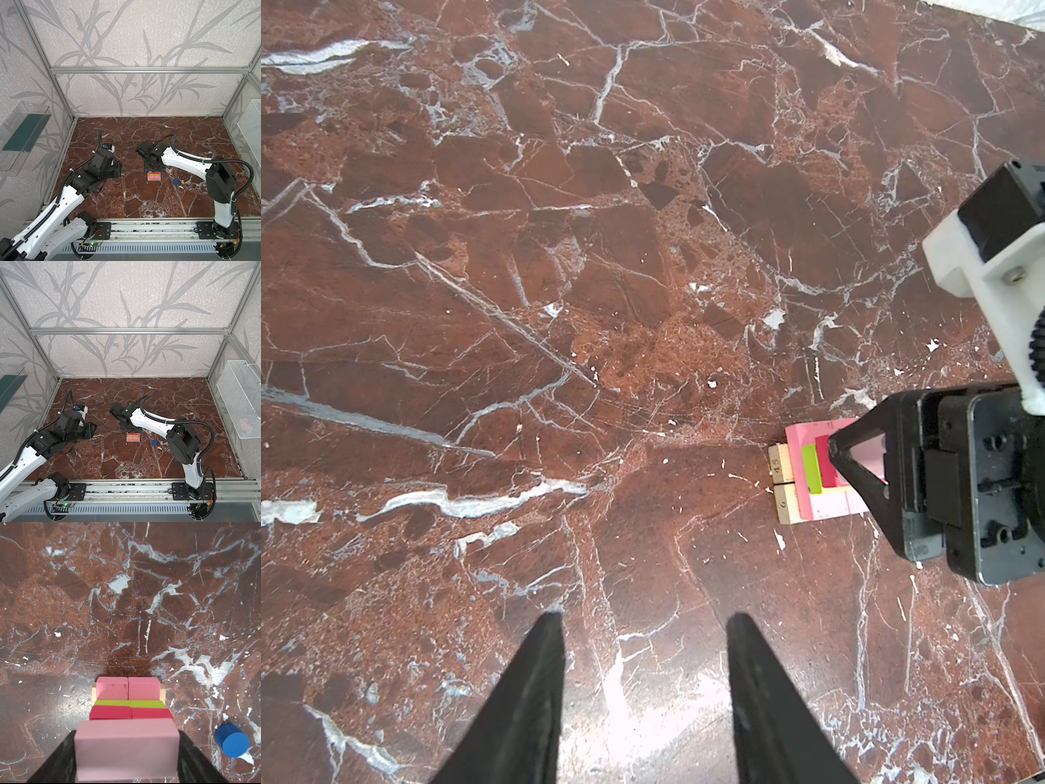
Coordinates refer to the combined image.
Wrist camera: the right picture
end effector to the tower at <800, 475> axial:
18.1 cm
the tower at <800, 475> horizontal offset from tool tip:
Right 10.4 cm
